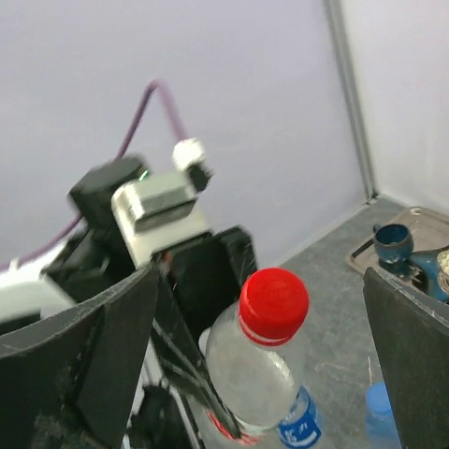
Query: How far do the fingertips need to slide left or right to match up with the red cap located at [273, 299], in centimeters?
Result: I need to move sideways to line up with the red cap located at [273, 299], and the move is 0.6 centimeters to the right.
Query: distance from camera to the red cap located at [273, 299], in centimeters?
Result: The z-distance from the camera to the red cap located at [273, 299] is 16.2 centimeters.
